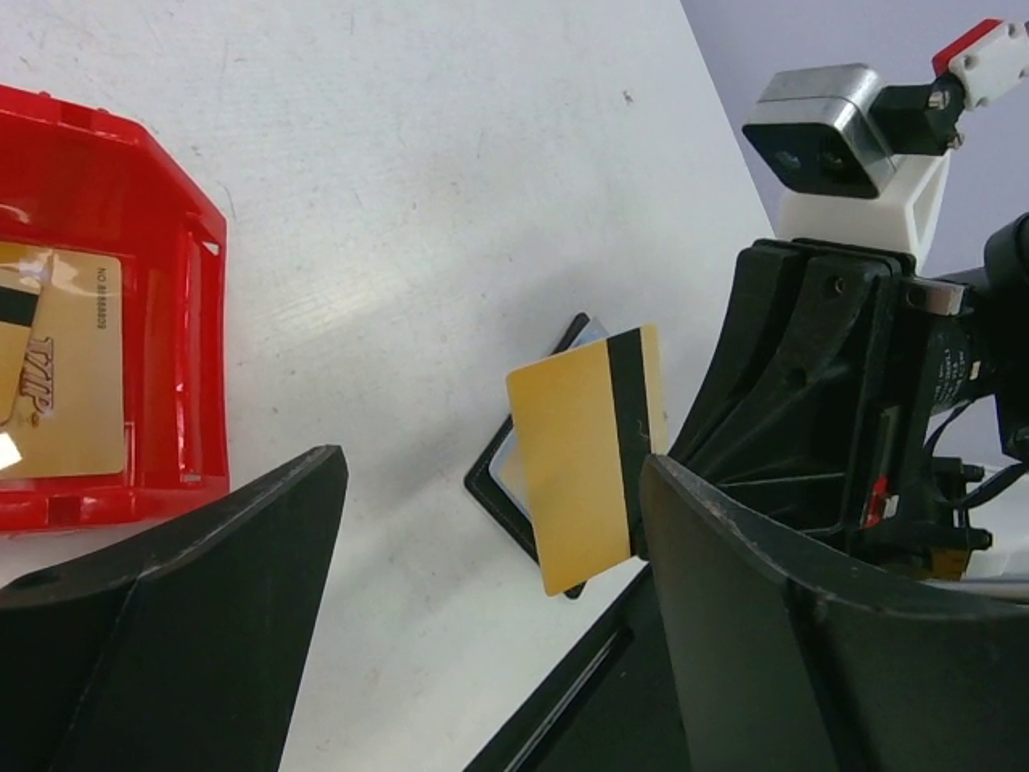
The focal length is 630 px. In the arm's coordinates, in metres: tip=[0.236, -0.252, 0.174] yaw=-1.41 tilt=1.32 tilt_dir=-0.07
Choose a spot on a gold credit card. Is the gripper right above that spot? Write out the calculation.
Gold credit card: pixel (587, 406)
Spot straight below the gripper: (250, 528)
Gap right in the picture ≈ 0.046 m
Gap up in the picture ≈ 0.029 m
Picture right, in the arm's axes = (cos(yaw), sin(yaw)) = (cos(-1.41), sin(-1.41)) = (0.160, -0.987)
Picture up, in the arm's axes = (-sin(yaw), cos(yaw)) = (0.987, 0.160)
Move = gap right × picture right + gap up × picture up = 0.046 × (0.160, -0.987) + 0.029 × (0.987, 0.160) = (0.036, -0.041) m
Goal = tip + move = (0.236, -0.252) + (0.036, -0.041) = (0.272, -0.293) m
Distance to move = √(0.036² + (-0.041)²) = 0.055 m
Lined up (within 0.02 m)? 0.055 ≥ 0.02, so no
